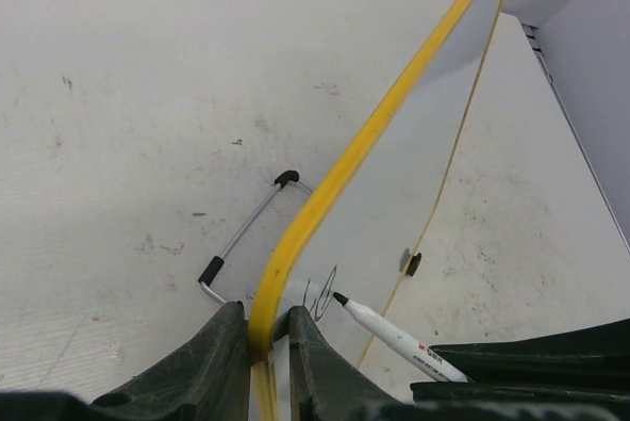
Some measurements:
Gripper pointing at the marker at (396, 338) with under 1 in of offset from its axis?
No.

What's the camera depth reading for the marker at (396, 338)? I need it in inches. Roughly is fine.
About 8 in.

